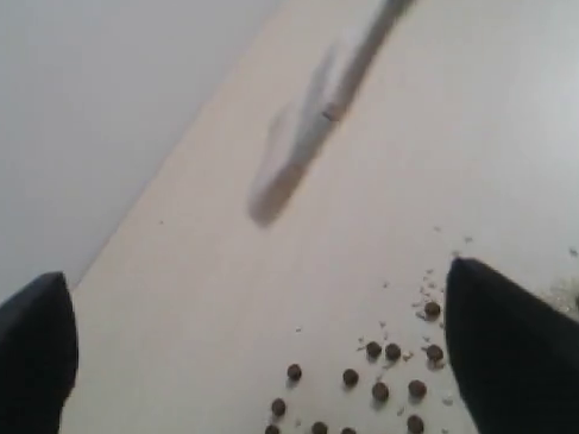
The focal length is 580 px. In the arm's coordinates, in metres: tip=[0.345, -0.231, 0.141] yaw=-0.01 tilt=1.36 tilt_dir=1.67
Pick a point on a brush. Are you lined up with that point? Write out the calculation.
Brush: pixel (304, 124)
Where the gripper would land if lowered straight down: below the picture
Error right in the picture: about -0.039 m
Error up in the picture: about 0.363 m
Picture right, in the arm's axes = (cos(yaw), sin(yaw)) = (cos(-0.01), sin(-0.01)) = (1.000, -0.010)
Picture up, in the arm's axes = (-sin(yaw), cos(yaw)) = (0.010, 1.000)
Move = error right * picture right + error up * picture up = -0.039 * (1.000, -0.010) + 0.363 * (0.010, 1.000) = (-0.035, 0.363) m
New position = tip + move = (0.345, -0.231) + (-0.035, 0.363) = (0.310, 0.132) m
Length of the move = sqrt((-0.035)^2 + 0.363^2) = 0.365 m
Lined up (within 0.02 m)? 0.365 >= 0.02, so no
